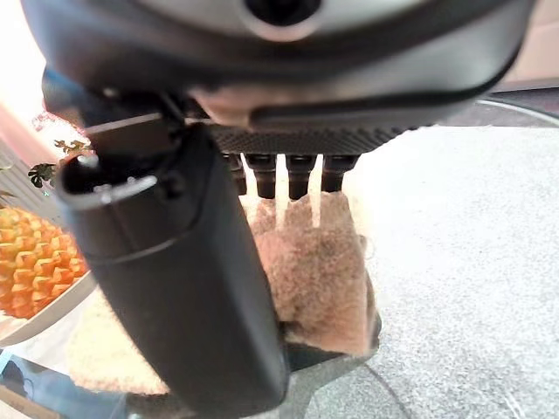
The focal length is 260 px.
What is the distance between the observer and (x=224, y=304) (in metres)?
0.068

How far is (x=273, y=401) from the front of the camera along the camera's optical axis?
9.7cm

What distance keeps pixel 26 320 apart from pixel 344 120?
37.2 centimetres

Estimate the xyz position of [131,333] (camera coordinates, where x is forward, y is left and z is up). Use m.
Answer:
(0.067, 0.037, -0.029)

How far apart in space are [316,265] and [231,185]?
0.069m

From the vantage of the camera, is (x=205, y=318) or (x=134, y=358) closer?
(x=205, y=318)

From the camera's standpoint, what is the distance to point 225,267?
6.5 cm

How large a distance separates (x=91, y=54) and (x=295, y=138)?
49 mm

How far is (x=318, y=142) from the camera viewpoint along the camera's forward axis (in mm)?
80

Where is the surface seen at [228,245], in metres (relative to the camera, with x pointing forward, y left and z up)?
(0.066, 0.012, -0.007)

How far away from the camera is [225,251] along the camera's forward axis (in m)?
0.065

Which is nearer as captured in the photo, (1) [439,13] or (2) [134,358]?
(1) [439,13]

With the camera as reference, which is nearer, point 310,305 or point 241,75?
point 241,75

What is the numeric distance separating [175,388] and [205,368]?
1.3 centimetres

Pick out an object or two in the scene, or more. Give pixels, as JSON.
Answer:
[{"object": "cloth", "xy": [320, 275]}]

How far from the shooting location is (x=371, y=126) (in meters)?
0.064

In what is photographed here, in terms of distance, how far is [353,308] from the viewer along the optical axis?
12.0 centimetres

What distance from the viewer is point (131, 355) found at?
13.2 centimetres
